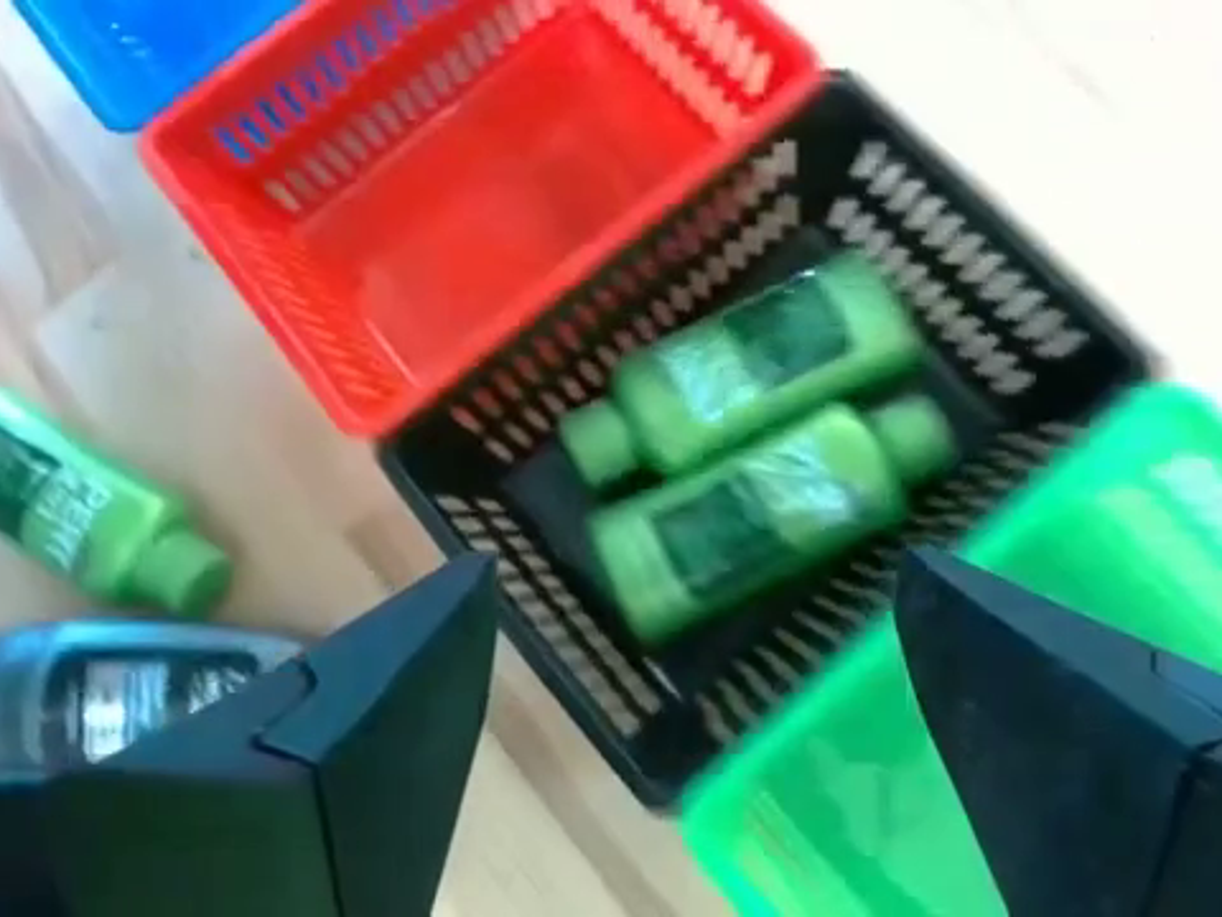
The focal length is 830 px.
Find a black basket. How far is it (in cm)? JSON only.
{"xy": [841, 182], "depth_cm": 23.1}
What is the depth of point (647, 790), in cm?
17.9
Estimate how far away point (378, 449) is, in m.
0.20
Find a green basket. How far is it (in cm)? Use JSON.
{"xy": [1164, 533], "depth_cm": 21.3}
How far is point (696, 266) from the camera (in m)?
0.23
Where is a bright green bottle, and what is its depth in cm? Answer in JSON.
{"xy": [739, 523], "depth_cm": 21.5}
